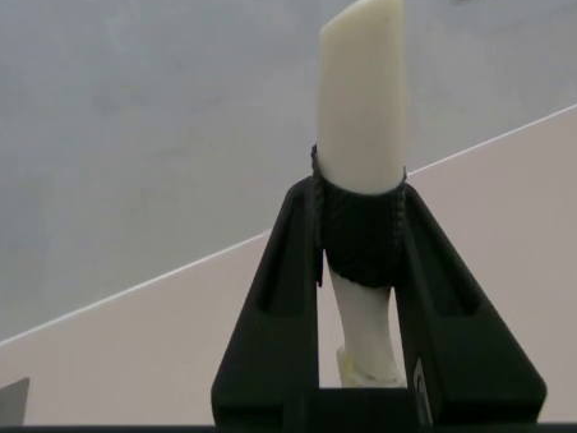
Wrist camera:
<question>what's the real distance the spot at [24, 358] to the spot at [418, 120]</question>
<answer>26.7 inches.</answer>
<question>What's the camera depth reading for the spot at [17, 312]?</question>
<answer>23.4 inches.</answer>
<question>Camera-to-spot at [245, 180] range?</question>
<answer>24.7 inches.</answer>
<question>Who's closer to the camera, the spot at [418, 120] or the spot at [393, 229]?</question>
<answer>The spot at [393, 229].</answer>
